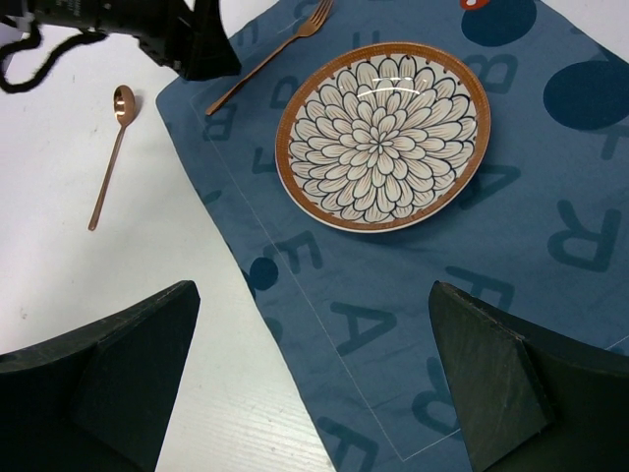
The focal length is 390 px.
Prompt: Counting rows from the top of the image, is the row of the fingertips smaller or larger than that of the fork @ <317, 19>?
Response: larger

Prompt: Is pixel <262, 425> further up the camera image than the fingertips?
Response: no

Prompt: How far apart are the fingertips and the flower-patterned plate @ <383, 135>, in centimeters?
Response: 28.5 cm

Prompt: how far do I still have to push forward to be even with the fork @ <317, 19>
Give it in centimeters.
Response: 43.7 cm

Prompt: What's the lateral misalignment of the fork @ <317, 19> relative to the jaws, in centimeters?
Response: 0.5 cm to the right

